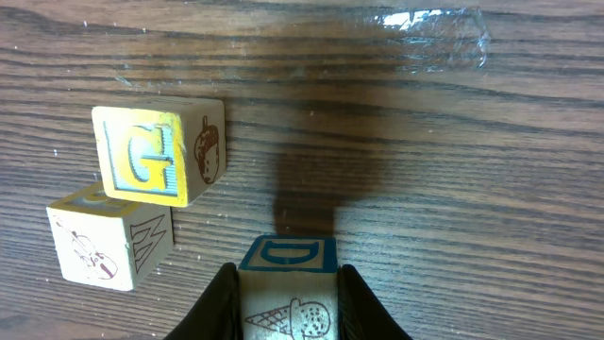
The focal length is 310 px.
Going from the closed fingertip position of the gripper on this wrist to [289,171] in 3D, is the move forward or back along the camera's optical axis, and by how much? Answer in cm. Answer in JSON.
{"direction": "forward", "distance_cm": 2.3}

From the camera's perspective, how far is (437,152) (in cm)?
10.6

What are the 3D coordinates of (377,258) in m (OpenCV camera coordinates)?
(0.031, 0.036, 0.123)

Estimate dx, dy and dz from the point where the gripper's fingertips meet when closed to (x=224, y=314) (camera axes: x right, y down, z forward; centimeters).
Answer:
(-1.7, -0.1, -2.4)

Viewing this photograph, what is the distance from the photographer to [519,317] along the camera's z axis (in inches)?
4.73

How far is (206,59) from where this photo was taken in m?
0.110

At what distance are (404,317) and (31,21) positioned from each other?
0.191 metres

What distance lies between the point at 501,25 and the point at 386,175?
58mm

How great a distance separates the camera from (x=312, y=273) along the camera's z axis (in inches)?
3.28

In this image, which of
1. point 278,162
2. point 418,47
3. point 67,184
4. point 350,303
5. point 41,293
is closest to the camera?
point 350,303

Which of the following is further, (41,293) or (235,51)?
(41,293)

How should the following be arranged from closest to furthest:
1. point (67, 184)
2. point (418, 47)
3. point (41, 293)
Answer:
point (418, 47)
point (67, 184)
point (41, 293)

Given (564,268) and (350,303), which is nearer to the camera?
(350,303)

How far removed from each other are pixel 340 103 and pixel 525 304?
4.18 inches

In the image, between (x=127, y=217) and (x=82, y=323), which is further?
(x=82, y=323)

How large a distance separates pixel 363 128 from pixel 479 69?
4.0 centimetres

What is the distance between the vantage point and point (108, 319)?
0.163m

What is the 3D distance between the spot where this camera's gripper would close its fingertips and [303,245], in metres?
0.012

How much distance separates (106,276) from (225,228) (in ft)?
0.150

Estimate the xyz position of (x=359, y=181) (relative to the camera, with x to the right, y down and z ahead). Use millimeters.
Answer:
(22, 5, 114)

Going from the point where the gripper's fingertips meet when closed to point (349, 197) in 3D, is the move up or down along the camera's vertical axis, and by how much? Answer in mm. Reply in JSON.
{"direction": "up", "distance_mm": 24}

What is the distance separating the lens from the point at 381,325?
0.060 meters

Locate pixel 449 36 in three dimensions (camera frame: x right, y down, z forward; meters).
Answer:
(0.047, -0.041, 0.095)

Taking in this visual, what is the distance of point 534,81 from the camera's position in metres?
0.095

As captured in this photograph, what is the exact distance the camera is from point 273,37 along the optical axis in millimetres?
104

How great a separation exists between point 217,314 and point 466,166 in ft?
0.301

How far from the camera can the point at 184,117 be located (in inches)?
3.46
